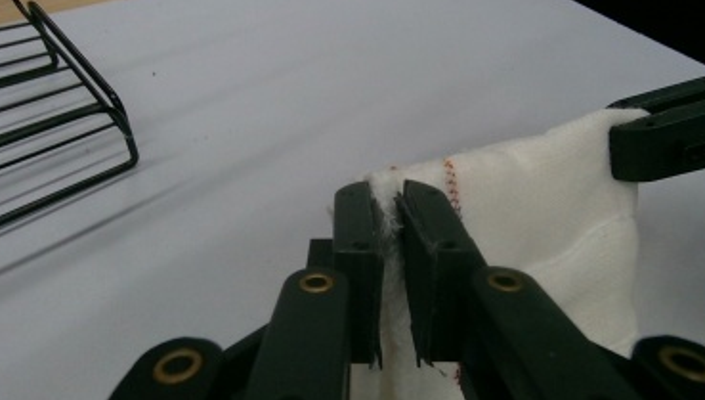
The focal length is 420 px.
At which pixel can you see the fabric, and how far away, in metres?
(553,201), 0.142 metres

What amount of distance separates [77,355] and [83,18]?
258mm

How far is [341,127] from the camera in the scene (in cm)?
26.9

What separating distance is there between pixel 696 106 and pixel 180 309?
0.705 feet

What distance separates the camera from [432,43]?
0.35 metres

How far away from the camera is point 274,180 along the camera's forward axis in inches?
9.14

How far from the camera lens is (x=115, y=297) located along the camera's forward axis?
17.9 centimetres

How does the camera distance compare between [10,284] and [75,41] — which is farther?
[75,41]

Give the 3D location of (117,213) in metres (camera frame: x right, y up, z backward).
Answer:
(-0.118, -0.007, -0.204)

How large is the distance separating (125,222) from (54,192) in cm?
4.0

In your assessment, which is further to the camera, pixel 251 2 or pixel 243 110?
pixel 251 2

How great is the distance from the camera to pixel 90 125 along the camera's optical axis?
0.24m

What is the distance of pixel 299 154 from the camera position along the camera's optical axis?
248 millimetres

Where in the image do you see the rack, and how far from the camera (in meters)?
(23,108), 0.239 meters

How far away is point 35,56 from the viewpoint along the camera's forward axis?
0.872 feet

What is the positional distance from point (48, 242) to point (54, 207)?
0.02m

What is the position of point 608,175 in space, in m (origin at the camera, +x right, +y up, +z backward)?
(0.096, 0.009, -0.157)

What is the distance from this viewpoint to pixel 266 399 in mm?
48

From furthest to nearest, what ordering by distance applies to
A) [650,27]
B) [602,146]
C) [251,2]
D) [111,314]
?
[650,27]
[251,2]
[111,314]
[602,146]
